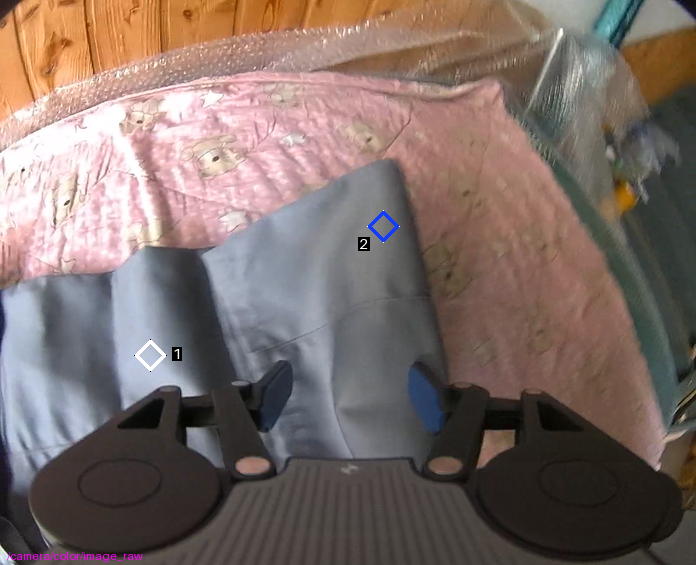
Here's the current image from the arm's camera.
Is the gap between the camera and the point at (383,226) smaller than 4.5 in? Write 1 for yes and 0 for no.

0

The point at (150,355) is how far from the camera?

~6.5 in

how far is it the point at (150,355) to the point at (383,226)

~6.2 in

